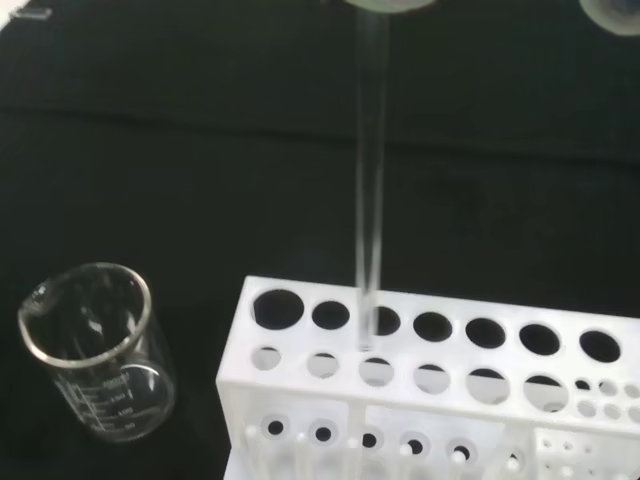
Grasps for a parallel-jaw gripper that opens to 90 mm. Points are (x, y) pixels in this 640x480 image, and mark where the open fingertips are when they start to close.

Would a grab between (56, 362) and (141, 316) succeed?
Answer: No

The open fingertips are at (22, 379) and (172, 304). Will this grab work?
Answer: Yes

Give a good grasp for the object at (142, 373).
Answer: [[20, 375], [172, 304]]

